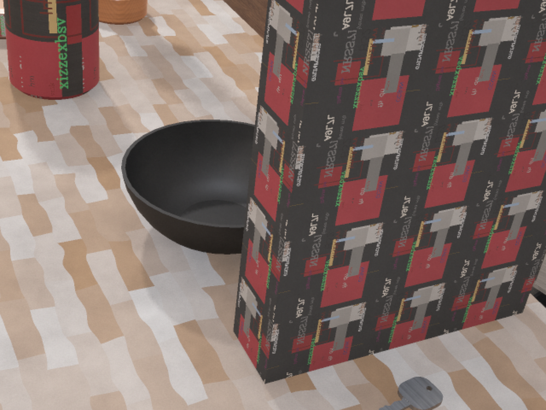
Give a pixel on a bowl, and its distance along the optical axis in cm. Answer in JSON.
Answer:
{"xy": [193, 182], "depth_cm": 69.1}

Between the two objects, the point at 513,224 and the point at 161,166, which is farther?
the point at 161,166

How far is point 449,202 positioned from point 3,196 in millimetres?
362

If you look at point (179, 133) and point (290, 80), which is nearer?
point (290, 80)

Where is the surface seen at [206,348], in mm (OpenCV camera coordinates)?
(-44, 95, 547)

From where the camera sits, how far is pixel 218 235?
576mm

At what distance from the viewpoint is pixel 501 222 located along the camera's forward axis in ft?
1.768

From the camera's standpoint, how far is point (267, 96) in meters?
0.452

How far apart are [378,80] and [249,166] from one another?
284mm

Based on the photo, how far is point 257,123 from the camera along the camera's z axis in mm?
470

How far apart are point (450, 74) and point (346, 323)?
0.174 metres

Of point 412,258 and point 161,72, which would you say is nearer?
point 412,258

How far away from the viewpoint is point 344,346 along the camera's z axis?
1.769 ft

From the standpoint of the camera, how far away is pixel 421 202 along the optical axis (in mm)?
494

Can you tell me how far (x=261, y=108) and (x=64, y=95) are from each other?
0.397m

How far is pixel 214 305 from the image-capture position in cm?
58.3

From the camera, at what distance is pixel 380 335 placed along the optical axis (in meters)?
0.550

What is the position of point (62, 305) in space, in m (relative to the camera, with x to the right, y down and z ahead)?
(-0.144, 0.069, 0.567)
